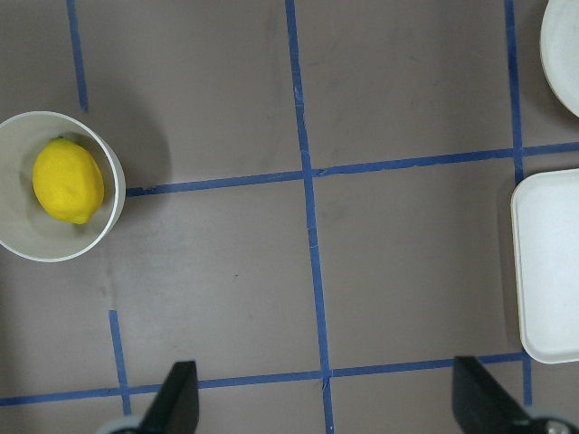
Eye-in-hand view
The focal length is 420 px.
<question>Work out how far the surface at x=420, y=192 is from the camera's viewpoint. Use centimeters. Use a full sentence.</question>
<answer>From the viewpoint of this photo, the surface at x=420, y=192 is 47.9 cm away.</answer>
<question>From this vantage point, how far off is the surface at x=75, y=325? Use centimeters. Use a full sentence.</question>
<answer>In camera coordinates, the surface at x=75, y=325 has a depth of 50.8 cm.</answer>
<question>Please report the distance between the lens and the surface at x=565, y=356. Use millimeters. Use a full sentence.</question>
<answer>The surface at x=565, y=356 is at a depth of 489 mm.</answer>
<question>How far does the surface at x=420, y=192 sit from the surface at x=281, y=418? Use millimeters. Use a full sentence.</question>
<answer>The 3D distance between the surface at x=281, y=418 and the surface at x=420, y=192 comes to 318 mm.</answer>
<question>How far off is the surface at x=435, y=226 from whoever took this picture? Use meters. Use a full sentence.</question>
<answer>The range from the camera to the surface at x=435, y=226 is 0.483 m.</answer>
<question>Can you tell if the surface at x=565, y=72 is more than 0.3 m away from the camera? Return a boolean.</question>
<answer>true</answer>
